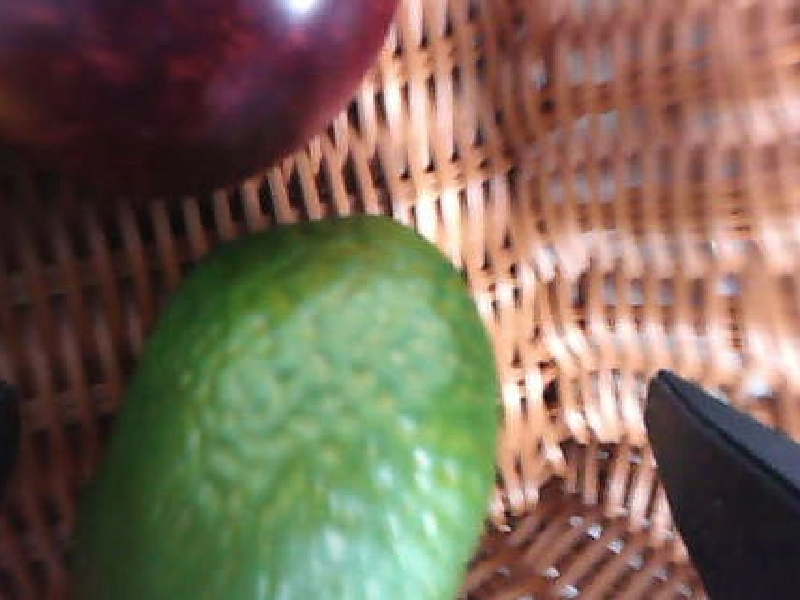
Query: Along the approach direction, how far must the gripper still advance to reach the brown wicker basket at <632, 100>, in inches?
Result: Roughly 1.3 in
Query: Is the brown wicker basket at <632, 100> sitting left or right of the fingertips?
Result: Right
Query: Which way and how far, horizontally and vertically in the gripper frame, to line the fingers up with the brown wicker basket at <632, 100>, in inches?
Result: Right by 1.9 in; up by 1.4 in
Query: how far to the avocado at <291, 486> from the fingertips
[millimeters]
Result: Roughly 24 mm
